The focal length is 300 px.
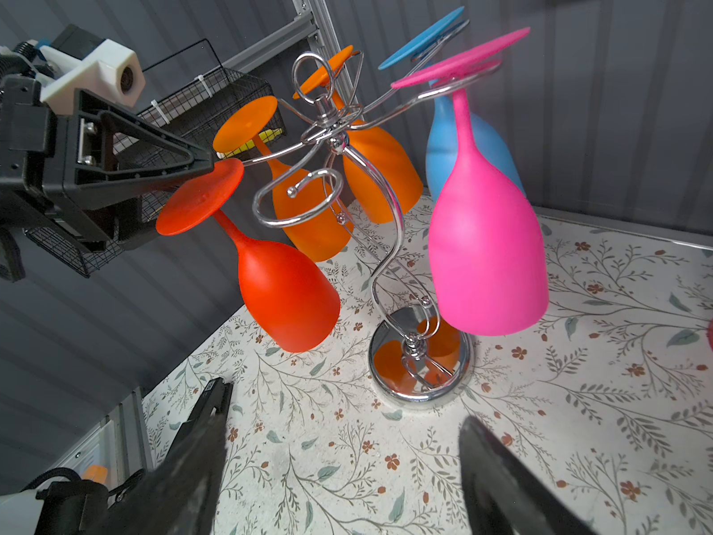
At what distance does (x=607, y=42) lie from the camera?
0.366 meters

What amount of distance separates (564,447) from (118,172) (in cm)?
43.9

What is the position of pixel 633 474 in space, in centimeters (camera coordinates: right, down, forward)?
(25.0, 17.5, 28.7)

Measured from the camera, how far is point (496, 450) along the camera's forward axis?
0.261ft

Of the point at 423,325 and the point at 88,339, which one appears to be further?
the point at 88,339

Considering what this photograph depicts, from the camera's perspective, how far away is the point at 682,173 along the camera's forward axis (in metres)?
0.402

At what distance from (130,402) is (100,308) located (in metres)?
0.196

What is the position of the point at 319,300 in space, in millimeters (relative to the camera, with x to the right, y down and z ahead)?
(-37, 30, 286)

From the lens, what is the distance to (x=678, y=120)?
0.372m

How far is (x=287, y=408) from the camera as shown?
1.501 feet

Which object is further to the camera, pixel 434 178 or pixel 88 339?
pixel 88 339

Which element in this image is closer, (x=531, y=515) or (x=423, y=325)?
(x=531, y=515)

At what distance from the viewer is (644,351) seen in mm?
346

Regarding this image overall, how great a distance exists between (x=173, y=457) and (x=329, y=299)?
0.226m

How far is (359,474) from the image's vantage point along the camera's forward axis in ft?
1.197

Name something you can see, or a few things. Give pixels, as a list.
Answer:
- pink glass [485, 259]
- red glass [288, 297]
- blue glass [443, 144]

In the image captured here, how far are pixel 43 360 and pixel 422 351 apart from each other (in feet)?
2.139

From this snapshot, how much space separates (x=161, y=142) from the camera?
0.618 ft
